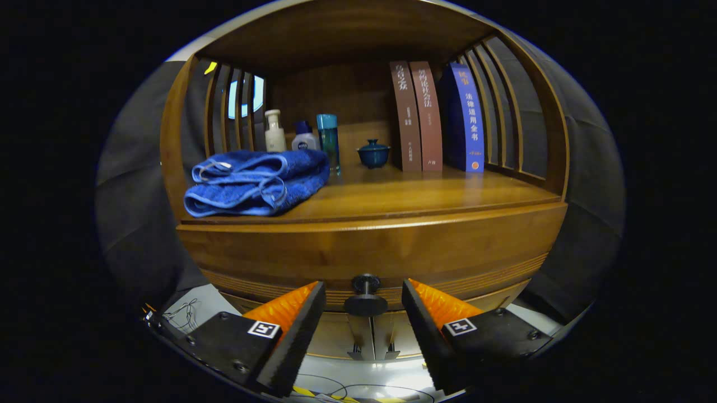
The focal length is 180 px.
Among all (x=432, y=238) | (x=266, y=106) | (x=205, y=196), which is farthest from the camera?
(x=266, y=106)

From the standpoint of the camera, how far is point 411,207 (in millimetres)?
157

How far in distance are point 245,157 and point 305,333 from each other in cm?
29.1

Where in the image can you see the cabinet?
[173, 145]

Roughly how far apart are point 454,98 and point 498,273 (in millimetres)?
351

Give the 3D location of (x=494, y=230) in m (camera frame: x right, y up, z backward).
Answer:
(0.120, -0.023, -0.135)

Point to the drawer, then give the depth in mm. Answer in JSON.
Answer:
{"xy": [369, 254], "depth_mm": 147}

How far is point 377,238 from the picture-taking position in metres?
0.140

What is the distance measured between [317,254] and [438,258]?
0.346ft

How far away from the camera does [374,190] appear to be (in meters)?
0.222

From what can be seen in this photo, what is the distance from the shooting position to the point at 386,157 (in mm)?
373

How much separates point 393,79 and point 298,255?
356 mm

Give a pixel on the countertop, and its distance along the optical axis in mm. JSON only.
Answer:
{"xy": [425, 196], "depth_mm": 183}

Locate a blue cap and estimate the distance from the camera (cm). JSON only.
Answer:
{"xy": [302, 126], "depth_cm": 34.5}

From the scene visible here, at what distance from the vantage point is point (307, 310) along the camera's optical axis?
0.304 ft

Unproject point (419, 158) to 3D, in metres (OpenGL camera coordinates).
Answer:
(0.105, 0.107, -0.314)

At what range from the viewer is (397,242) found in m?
0.141

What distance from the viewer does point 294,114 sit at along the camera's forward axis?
0.423m

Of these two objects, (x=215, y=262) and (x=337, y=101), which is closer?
(x=215, y=262)

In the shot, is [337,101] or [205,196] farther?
[337,101]

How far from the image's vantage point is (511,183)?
0.206 m
